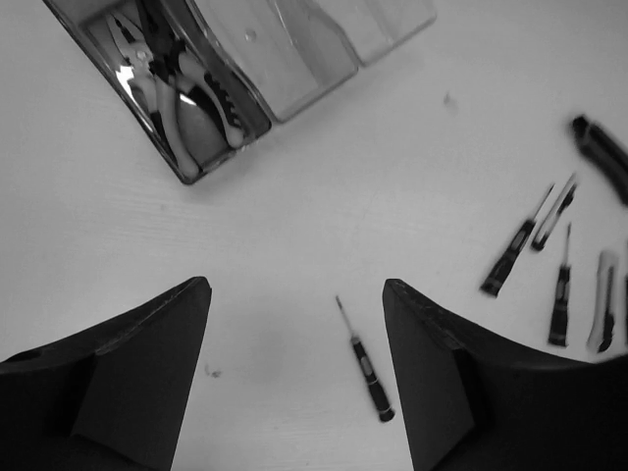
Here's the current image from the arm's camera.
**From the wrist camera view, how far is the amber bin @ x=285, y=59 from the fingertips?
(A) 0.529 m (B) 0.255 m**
B

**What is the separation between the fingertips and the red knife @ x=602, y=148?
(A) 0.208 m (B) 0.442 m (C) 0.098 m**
B

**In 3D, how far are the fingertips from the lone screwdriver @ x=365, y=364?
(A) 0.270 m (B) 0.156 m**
A

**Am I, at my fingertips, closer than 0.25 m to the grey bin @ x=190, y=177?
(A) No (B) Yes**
B

